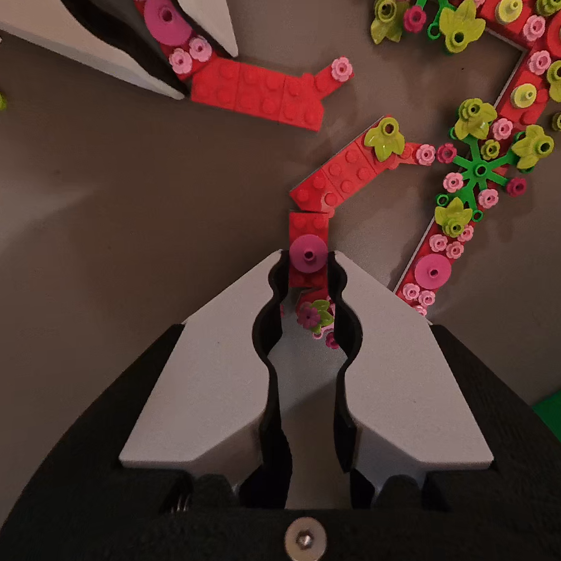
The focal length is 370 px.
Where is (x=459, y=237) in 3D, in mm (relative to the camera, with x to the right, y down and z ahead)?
(75, -18, 146)

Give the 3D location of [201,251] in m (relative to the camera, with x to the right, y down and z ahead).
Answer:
(-0.034, -0.012, 0.164)

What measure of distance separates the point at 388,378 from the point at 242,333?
0.123 ft

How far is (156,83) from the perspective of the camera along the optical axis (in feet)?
0.420

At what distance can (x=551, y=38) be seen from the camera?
123mm

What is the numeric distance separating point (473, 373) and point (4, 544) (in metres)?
0.088

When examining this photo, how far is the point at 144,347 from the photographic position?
0.180 metres

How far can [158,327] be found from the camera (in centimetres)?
17.6

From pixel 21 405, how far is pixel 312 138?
7.48 inches

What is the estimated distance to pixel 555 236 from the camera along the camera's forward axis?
0.155 meters

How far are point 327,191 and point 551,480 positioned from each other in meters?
0.114

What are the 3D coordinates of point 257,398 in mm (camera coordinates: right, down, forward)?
(-4, 25, 76)

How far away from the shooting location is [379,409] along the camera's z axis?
0.071 m

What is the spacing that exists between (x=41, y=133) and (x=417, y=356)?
159 mm

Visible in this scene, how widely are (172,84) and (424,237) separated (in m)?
0.113

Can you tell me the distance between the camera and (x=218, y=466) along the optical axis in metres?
0.067

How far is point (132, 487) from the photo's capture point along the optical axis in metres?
0.062

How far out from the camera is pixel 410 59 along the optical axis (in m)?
0.137
